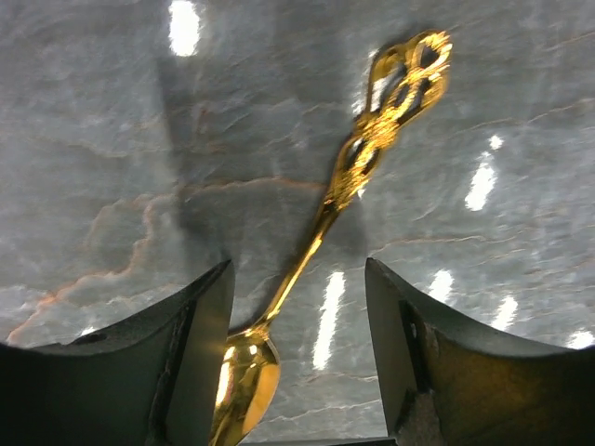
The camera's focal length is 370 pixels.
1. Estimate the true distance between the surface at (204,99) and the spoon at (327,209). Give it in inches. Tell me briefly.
The distance separating the surface at (204,99) and the spoon at (327,209) is roughly 2.3 inches.
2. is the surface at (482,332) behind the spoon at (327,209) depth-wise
no
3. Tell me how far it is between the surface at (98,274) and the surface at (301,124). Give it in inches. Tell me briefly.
The distance of the surface at (98,274) from the surface at (301,124) is about 4.0 inches.
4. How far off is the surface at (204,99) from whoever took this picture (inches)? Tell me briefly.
The surface at (204,99) is at a depth of 4.5 inches.
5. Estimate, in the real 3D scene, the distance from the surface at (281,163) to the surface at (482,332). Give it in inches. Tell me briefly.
Straight-line distance, the surface at (281,163) to the surface at (482,332): 3.3 inches.
